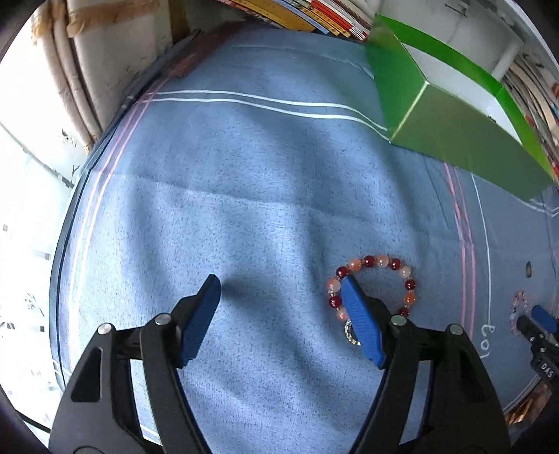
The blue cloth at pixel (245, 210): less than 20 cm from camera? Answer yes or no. yes
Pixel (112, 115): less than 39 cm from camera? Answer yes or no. yes
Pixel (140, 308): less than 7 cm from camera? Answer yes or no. no
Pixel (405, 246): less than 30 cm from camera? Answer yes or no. yes
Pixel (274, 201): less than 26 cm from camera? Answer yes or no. yes
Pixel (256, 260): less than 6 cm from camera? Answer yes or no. no
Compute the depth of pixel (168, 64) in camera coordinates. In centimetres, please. 19.7 cm
